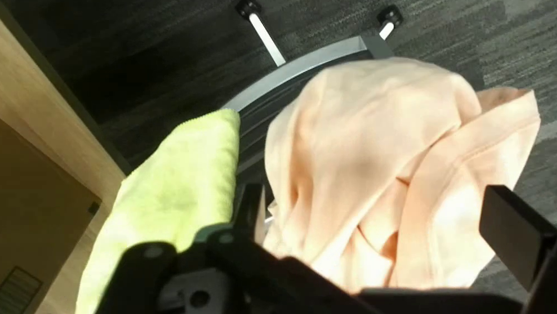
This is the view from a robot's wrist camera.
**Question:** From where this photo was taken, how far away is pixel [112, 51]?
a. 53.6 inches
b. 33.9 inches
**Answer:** a.

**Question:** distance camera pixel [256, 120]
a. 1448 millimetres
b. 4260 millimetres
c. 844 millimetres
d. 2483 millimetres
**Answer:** c.

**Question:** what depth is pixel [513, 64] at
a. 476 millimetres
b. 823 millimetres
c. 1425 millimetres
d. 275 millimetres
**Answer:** c.

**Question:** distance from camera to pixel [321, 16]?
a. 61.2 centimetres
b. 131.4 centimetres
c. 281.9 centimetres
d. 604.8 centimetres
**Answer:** b.

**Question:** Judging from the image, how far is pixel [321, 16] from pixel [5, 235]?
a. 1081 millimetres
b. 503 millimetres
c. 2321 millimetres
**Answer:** a.

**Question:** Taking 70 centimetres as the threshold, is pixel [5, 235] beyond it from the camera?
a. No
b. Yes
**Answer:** a.

